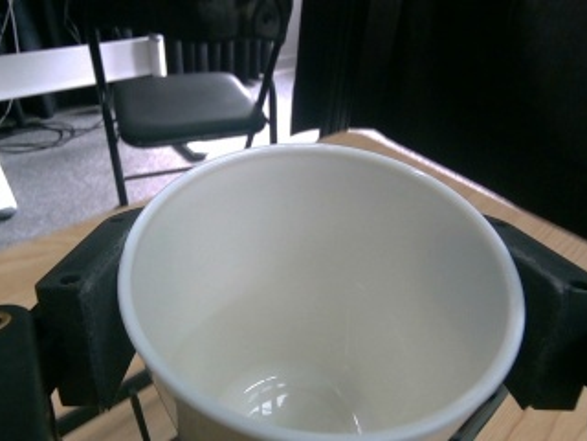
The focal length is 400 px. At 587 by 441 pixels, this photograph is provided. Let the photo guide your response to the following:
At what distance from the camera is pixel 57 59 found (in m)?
1.46

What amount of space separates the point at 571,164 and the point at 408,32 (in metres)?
0.66

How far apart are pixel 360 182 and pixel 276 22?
2.912ft

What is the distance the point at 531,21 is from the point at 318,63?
2.230 feet

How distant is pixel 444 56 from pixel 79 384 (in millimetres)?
1437

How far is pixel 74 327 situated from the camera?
0.214 feet

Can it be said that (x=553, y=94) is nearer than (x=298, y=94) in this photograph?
Yes

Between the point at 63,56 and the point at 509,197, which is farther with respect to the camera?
the point at 63,56

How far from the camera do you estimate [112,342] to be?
7.3 centimetres

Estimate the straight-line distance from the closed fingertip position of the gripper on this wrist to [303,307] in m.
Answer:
0.02

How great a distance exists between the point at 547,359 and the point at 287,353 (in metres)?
0.07

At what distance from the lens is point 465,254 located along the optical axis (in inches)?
3.19

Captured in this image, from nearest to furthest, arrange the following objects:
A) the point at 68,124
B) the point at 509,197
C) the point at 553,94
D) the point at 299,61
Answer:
the point at 553,94 < the point at 509,197 < the point at 299,61 < the point at 68,124

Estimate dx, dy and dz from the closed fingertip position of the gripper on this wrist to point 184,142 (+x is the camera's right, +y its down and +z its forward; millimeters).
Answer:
(-266, -197, 835)

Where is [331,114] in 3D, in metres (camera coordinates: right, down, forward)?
(0.144, -0.412, 1.572)

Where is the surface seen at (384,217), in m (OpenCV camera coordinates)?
(0.021, -0.001, 0.094)

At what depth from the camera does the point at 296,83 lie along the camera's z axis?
160.1 centimetres

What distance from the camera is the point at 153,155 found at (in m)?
1.66

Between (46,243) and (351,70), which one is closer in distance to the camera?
(46,243)

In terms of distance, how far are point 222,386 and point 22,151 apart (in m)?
1.90

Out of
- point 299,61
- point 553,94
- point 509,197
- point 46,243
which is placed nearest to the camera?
point 46,243

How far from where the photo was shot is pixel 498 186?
50.44 inches

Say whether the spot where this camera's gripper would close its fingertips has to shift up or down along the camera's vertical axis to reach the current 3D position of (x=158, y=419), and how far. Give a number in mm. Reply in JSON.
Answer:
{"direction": "down", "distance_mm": 110}

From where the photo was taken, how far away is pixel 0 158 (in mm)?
1549

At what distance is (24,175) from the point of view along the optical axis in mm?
1476

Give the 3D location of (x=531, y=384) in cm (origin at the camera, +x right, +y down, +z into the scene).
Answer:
(4.3, 3.0, 7.5)

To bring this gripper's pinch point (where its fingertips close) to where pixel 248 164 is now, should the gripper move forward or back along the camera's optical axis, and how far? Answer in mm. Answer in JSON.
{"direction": "back", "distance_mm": 25}
